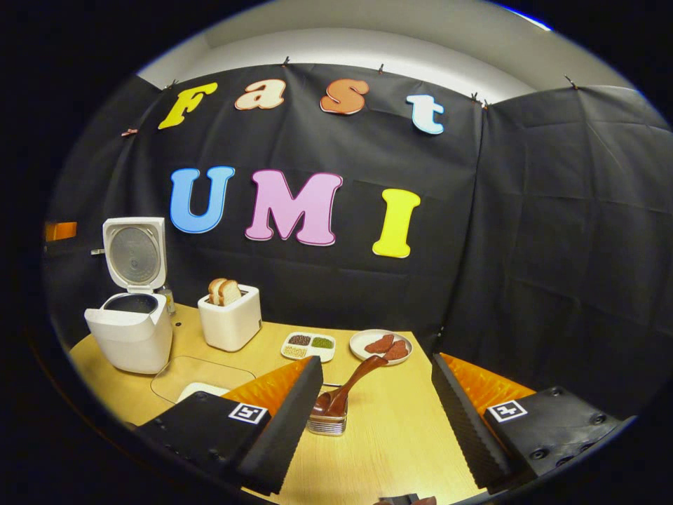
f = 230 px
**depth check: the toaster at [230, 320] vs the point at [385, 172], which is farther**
the point at [385, 172]

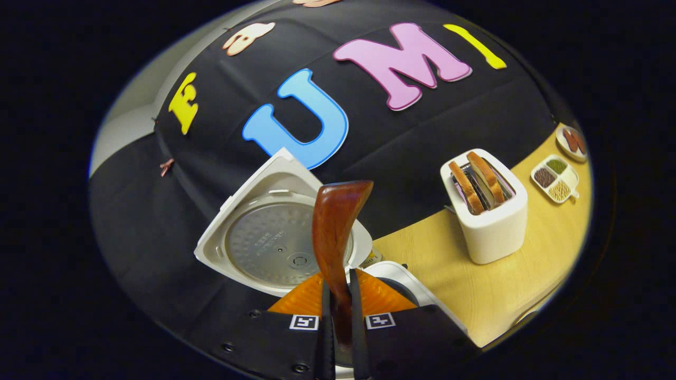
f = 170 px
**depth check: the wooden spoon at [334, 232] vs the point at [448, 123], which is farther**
the point at [448, 123]

